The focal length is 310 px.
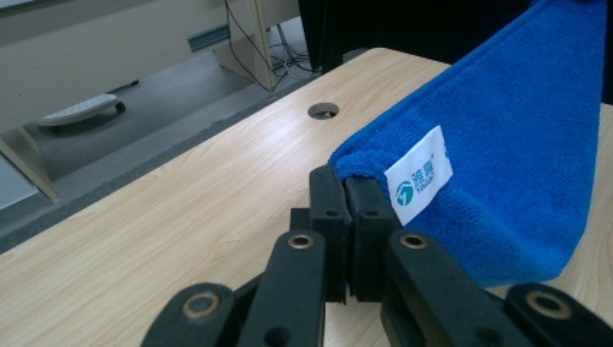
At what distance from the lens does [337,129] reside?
1.492 ft

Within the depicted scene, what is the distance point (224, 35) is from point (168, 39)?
0.269 m

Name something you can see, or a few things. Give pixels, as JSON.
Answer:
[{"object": "label", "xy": [419, 174]}]

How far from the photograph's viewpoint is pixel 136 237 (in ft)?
1.134

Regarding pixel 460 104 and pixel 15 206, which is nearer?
pixel 460 104

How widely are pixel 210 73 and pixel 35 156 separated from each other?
3.348 ft

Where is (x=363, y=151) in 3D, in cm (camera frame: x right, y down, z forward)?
(2.1, -0.8, 11.5)

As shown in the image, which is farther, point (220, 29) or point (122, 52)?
point (220, 29)

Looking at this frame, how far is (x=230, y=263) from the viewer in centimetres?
30.9

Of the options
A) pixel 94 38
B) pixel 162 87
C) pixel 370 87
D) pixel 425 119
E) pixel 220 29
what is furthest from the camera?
pixel 162 87

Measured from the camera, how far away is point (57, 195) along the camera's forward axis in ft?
4.202

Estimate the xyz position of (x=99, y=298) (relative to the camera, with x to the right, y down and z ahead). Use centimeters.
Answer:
(-19.8, 11.9, 29.6)

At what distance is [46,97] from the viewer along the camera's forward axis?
1.149 m

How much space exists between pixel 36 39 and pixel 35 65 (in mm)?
89

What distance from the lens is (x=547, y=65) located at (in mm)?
189

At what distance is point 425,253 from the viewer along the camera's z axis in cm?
6.6

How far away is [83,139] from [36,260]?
5.005ft

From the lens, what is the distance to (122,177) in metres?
1.333
